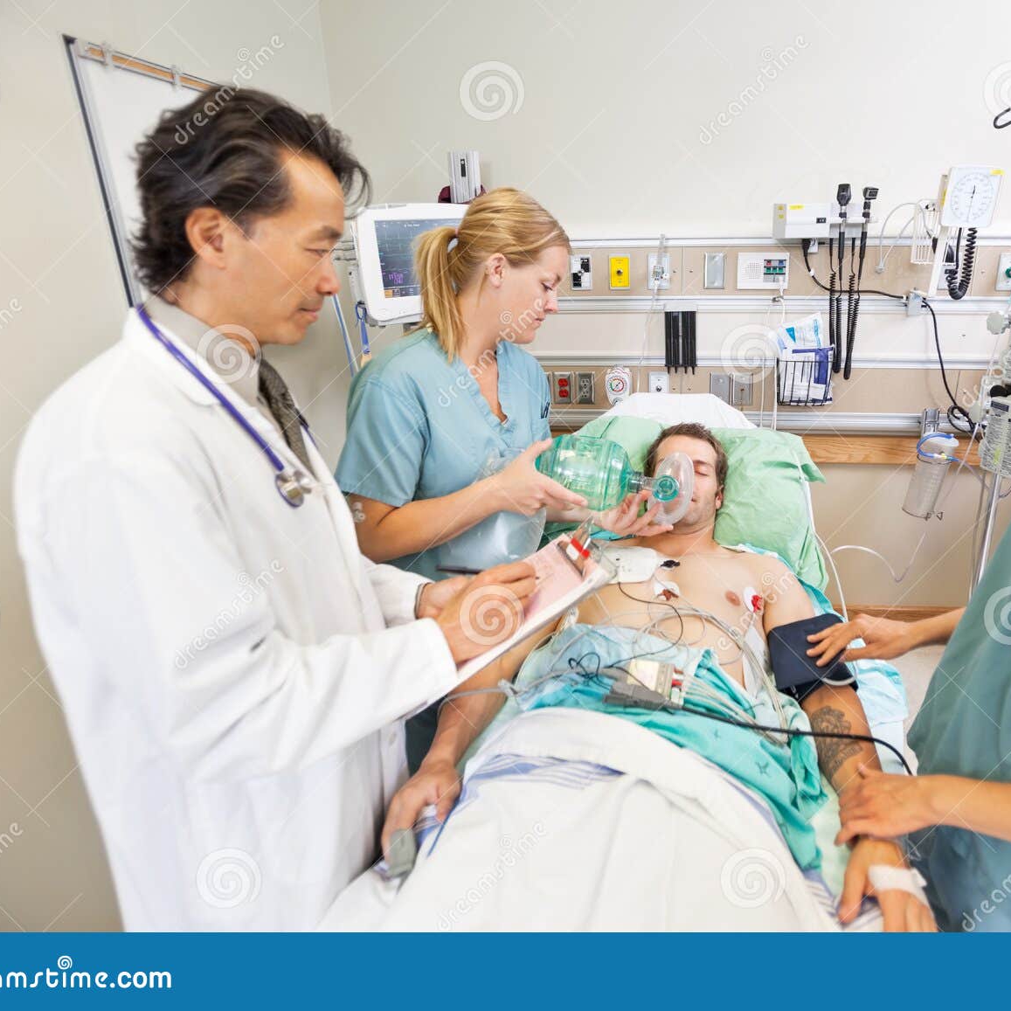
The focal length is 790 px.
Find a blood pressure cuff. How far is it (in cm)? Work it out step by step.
Position in the image: (798, 661)
Endpoints: (798, 621), (806, 696)
Span in the image = sqrt((806 - 798)**2 + (696 - 621)**2) = 75 px
True span ~ 13.2 cm
Depth = focal length * true span / span in the image = 790 * 13.2 / 75 = 139.0 cm
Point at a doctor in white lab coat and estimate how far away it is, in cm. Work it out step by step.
Position in the image: (219, 558)
Endpoints: (198, 104), (247, 929)
Span in the image = sqrt((247 - 198)**2 + (929 - 104)**2) = 826 px
True span ~ 90.8 cm
Depth = focal length * true span / span in the image = 790 * 90.8 / 826 = 86.8 cm
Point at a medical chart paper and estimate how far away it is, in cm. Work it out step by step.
Position in the image: (548, 596)
Endpoints: (467, 677), (592, 554)
Span in the image = sqrt((592 - 467)**2 + (677 - 554)**2) = 175 px
True span ~ 23.2 cm
Depth = focal length * true span / span in the image = 790 * 23.2 / 175 = 104.7 cm
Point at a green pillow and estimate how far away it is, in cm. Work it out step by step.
Position in the image: (746, 488)
Endpoints: (595, 418), (816, 536)
Span in the image = sqrt((816 - 595)**2 + (536 - 418)**2) = 251 px
True span ~ 60.1 cm
Depth = focal length * true span / span in the image = 790 * 60.1 / 251 = 189.2 cm
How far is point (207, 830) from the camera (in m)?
0.894
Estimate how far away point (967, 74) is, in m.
2.033
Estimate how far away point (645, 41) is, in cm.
209.6
